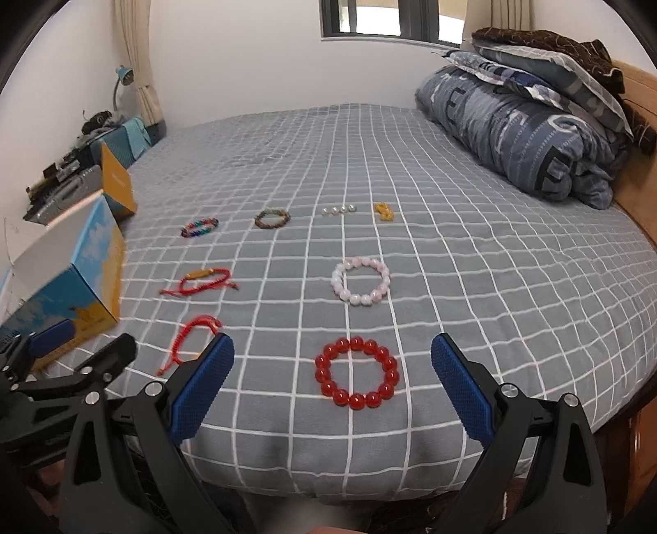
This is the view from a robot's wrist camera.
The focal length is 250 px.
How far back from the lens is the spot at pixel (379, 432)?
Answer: 16.7 cm
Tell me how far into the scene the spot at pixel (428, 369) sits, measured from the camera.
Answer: 20.2 cm
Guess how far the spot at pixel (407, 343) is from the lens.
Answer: 22.8 cm
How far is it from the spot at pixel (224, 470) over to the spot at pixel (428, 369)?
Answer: 19.8 cm
